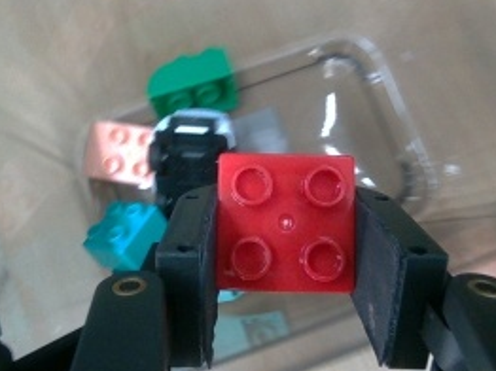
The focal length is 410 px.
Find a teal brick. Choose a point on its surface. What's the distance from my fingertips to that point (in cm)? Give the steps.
Where the fingertips would meet: pixel (274, 225), depth ≈ 11.2 cm
Teal brick: pixel (129, 229), depth ≈ 20.6 cm
Forward = object depth - fingertip depth = 20.6 - 11.2 = 9.4 cm
Right of the fingertips ≈ -6.5 cm
Down from the fingertips ≈ 0.8 cm
Total distance = √(forward² + right² + down²) = √(9.4² + (-6.5)² + 0.8²) = 11.5 cm
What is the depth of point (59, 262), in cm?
24.1
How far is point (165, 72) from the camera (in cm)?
22.3
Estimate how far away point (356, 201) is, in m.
0.102
